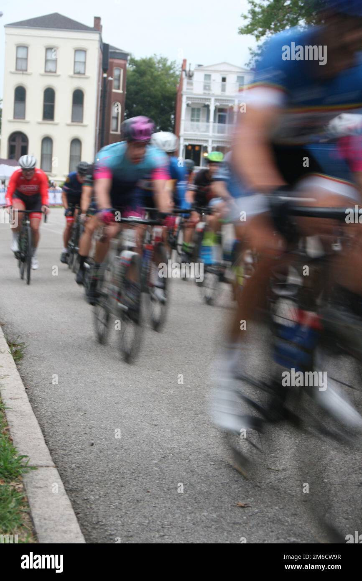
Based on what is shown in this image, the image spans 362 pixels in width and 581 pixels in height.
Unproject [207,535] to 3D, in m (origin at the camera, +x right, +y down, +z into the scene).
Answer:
(0.11, 1.01, 3.08)

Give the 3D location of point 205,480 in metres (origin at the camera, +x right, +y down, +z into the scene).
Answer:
(0.12, 0.93, 3.67)

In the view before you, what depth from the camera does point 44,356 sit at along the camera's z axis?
6.37m

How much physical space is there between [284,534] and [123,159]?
462cm

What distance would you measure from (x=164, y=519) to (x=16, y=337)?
4211 mm

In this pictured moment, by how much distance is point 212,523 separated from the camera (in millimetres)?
3193

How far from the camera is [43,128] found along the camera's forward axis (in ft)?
207

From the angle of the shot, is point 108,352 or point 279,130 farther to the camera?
point 108,352

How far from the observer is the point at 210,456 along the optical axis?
4012mm

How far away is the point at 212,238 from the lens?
34.6 feet

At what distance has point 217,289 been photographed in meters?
9.74

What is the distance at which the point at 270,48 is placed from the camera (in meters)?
2.84

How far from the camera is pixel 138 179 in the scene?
23.6 feet

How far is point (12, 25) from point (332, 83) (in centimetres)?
6636

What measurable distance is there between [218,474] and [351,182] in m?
1.64

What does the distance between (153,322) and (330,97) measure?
16.7ft

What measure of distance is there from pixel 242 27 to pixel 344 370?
2855 cm

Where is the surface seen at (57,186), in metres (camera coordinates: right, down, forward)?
(-8.11, -6.84, 49.25)

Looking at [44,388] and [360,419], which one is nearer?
[360,419]

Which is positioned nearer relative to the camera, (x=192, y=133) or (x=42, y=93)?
(x=42, y=93)

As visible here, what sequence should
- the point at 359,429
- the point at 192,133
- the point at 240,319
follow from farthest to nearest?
1. the point at 192,133
2. the point at 240,319
3. the point at 359,429

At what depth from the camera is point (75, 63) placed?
63.5m

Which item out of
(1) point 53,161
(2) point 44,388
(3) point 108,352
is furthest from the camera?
(1) point 53,161
